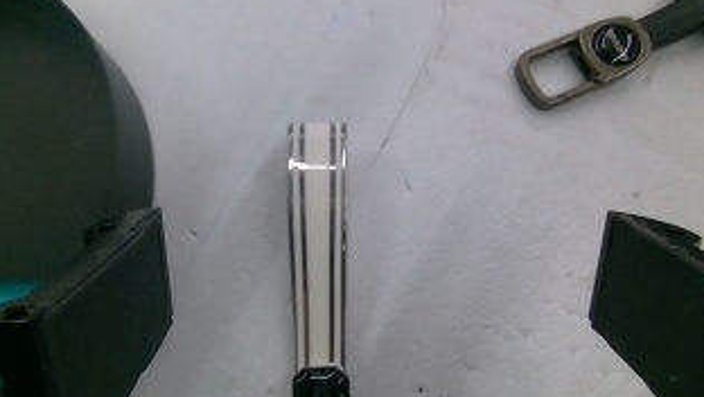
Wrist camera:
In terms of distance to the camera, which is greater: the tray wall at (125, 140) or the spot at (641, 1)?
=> The spot at (641, 1).
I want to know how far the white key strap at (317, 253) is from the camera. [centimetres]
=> Approx. 15.2 centimetres.
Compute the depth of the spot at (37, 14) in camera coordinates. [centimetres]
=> Approx. 17.1 centimetres.
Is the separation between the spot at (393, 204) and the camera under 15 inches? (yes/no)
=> Yes.
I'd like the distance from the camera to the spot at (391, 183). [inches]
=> Approx. 6.4 inches.
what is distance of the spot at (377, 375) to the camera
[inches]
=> Approx. 5.8 inches.
